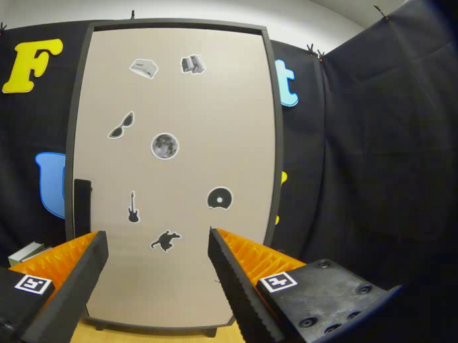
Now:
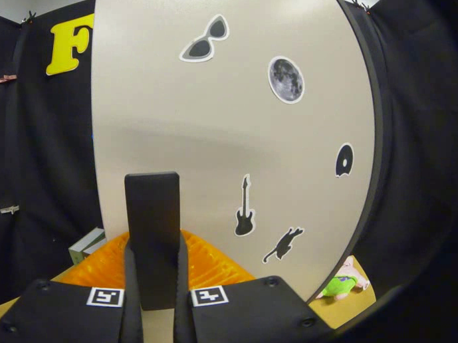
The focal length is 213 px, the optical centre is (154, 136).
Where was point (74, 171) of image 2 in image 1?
[20, 187]
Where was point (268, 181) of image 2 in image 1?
[143, 202]
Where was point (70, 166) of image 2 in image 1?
[18, 182]
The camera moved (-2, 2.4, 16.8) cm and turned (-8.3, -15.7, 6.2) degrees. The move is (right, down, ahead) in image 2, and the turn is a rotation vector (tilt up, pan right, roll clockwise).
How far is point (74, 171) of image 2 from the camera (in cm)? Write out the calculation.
In image 1: (20, 187)
Lens distortion: too large to triangulate
Depth by eye ≈ 77.2 cm
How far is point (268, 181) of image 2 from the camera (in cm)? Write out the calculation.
In image 1: (143, 202)
Lens distortion: too large to triangulate
Depth by eye ≈ 17.1 cm
